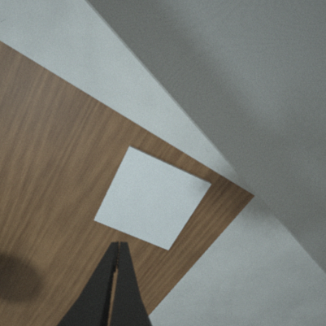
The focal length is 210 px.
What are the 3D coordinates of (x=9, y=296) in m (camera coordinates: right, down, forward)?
(-0.213, 0.184, 0.264)

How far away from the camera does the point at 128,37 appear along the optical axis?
0.862m

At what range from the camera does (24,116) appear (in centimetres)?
19.2

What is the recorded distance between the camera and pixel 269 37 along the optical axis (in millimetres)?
940

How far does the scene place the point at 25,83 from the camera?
0.600ft

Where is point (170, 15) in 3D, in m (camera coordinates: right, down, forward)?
(0.024, -0.606, 0.859)

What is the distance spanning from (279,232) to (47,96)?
30.4cm

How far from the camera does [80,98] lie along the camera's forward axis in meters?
0.194

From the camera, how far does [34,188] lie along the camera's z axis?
0.218 metres

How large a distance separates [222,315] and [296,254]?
0.442 feet

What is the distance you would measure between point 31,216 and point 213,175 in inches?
8.47

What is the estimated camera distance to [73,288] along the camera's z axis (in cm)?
27.1

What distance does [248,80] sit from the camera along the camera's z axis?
990 mm

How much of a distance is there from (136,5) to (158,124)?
86.8 centimetres
